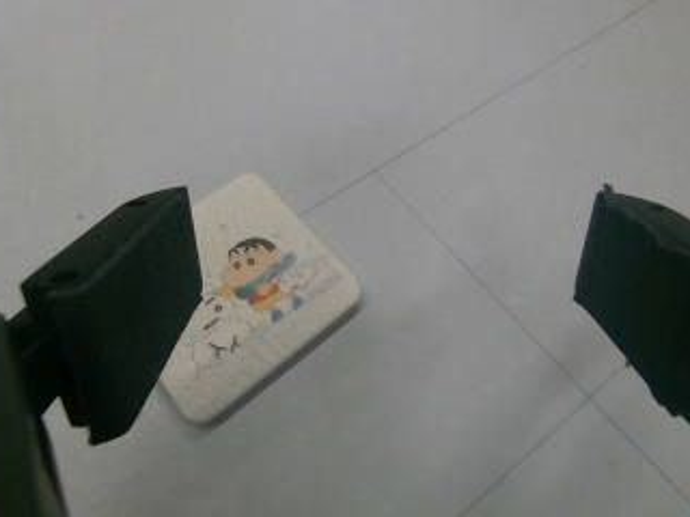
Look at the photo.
From where the picture was taken, the spot at pixel <162, 65> is about 18cm away.
As the crow flies, the spot at pixel <264, 216> to the spot at pixel <229, 453> is 7cm.
The distance separating the spot at pixel <449, 390> and the spot at pixel <162, 65> is roughly 16cm.
The spot at pixel <210, 410> sits 12cm from the camera.
In camera coordinates, the spot at pixel <486, 227> has a depth of 15cm.
Of the spot at pixel <449, 390> and the spot at pixel <264, 216>, the camera is closer to the spot at pixel <449, 390>.
